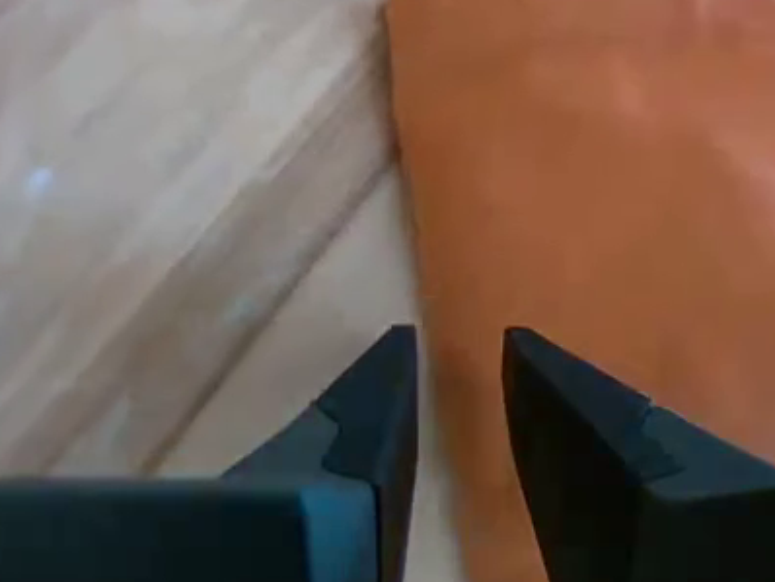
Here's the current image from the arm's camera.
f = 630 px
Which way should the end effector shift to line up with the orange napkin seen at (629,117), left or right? Right
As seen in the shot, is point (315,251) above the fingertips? Yes
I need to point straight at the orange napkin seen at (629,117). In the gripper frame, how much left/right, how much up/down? Right by 3.7 centimeters, up by 3.6 centimeters
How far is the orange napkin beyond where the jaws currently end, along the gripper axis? 4.2 centimeters
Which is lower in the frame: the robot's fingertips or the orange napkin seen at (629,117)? The robot's fingertips
